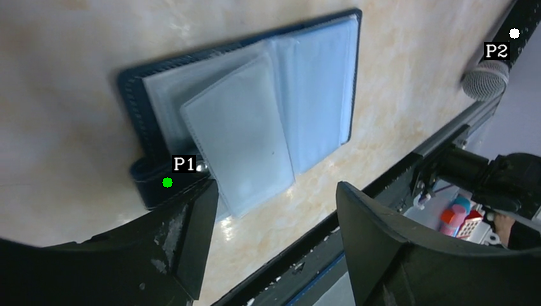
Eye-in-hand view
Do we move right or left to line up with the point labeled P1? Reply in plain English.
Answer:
It's left for the point labeled P1.
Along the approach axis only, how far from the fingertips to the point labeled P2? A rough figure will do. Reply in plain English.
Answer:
Roughly 28 centimetres ahead of the tips.
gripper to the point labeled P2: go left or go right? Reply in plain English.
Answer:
Pretty sure it's right.
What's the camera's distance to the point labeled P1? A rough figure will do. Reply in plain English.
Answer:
Estimated at 13 centimetres.
